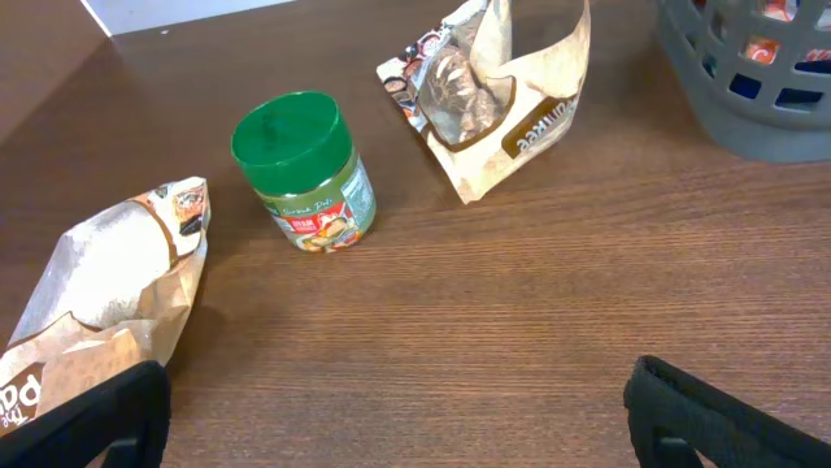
The green-lidded jar — how much sideways and how much up or down to line up (cm)?

left 6.7 and up 1.4

Which way and how far, horizontally and vertically, to line the fingers up with the pale snack bag near column 488, row 104 (cm)?

right 5.1 and up 2.4

how much further forward from the jaw tips to the pale snack bag near column 488, row 104
[cm] Leave out the unit.

23.4

Ignoring left-right and up-down, how far ahead of the fingers along the approach axis is the green-lidded jar (cm)? Leave out the unit.

15.5

